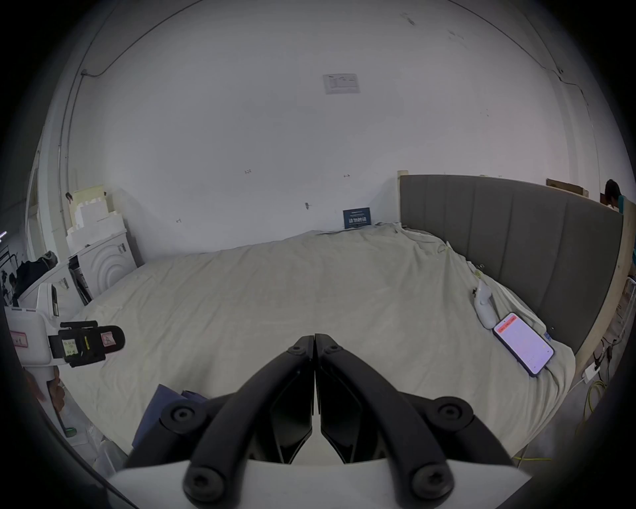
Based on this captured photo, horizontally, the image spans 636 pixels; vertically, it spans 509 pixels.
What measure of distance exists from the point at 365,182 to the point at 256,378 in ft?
3.986

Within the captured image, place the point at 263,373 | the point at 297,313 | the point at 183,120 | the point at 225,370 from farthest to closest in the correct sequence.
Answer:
the point at 183,120
the point at 297,313
the point at 225,370
the point at 263,373

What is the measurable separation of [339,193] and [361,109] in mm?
579

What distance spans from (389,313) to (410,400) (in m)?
0.390

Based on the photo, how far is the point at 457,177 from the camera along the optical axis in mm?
507

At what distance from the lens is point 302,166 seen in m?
1.072

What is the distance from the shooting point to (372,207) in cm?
117.5

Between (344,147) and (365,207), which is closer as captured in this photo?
(344,147)

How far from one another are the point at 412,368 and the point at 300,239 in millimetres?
889

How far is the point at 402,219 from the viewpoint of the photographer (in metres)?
1.039

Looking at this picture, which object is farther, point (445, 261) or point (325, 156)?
point (325, 156)

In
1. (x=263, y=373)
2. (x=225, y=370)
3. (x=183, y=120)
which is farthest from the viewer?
(x=183, y=120)

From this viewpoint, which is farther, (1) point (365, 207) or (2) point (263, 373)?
(1) point (365, 207)

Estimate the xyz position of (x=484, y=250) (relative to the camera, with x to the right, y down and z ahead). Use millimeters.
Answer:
(497, -13, 421)

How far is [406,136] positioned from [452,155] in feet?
1.353

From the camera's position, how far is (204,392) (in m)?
0.261

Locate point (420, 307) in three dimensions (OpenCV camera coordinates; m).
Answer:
(0.246, 0.126, 0.402)

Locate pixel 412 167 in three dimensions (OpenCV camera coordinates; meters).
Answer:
(0.634, -0.587, 1.076)

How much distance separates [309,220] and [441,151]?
1082 mm

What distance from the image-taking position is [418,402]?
5.0 centimetres

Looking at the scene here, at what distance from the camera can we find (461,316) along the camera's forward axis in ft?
1.112

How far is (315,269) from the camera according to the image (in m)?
0.678

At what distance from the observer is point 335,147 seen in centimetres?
103.3
